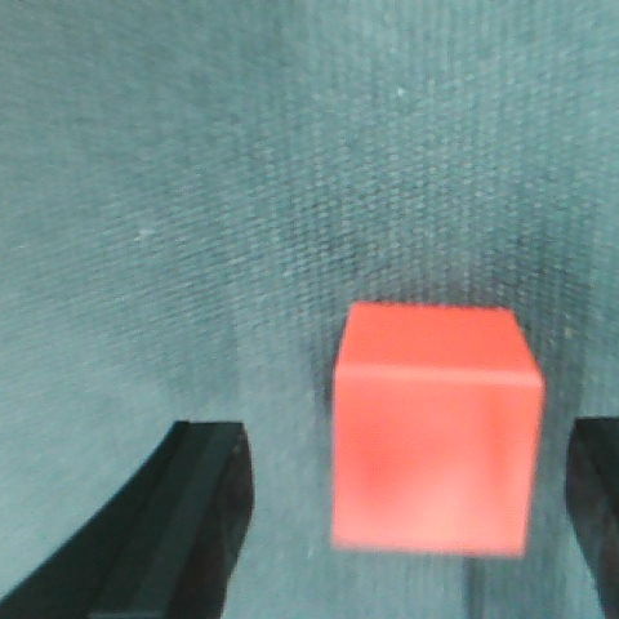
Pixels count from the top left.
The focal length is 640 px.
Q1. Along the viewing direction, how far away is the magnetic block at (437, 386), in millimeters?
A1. Roughly 110 millimeters

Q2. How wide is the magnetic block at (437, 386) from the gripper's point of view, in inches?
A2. Roughly 1.4 inches

